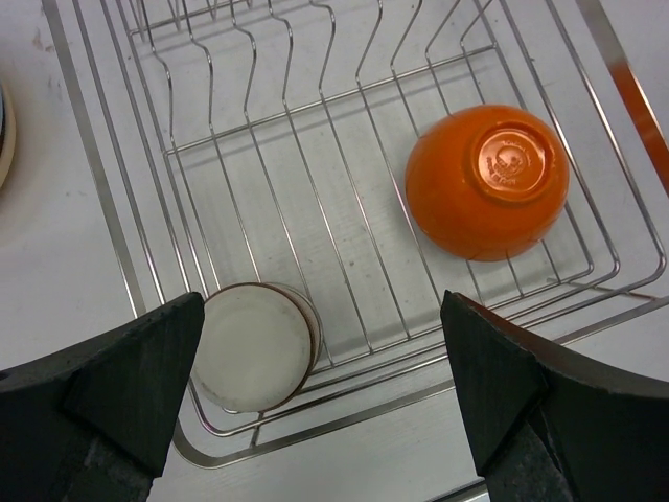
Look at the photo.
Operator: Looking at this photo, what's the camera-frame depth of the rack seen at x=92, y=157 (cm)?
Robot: Roughly 23.3 cm
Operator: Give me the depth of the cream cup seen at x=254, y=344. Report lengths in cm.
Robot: Roughly 20.5 cm
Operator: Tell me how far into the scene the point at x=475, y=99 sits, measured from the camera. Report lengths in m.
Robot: Roughly 0.342 m
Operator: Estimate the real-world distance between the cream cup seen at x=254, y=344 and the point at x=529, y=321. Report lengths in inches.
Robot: Roughly 8.7 in
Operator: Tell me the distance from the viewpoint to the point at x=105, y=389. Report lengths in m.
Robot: Roughly 0.087 m
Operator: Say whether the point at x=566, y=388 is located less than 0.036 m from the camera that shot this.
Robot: No
